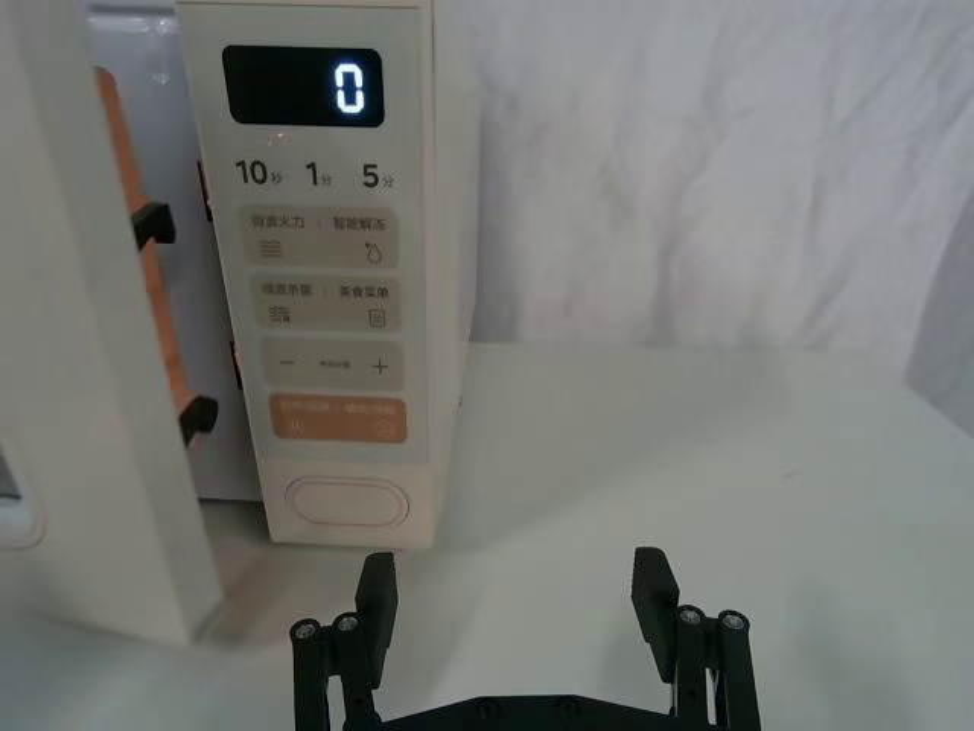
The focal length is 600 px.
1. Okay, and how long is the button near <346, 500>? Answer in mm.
58 mm
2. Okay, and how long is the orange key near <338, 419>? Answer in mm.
59 mm
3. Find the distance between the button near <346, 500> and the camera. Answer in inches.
11.0 in
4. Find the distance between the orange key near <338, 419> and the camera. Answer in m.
0.259 m
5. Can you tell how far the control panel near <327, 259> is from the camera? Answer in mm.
226 mm
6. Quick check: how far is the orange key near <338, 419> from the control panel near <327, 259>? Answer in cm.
7.1 cm
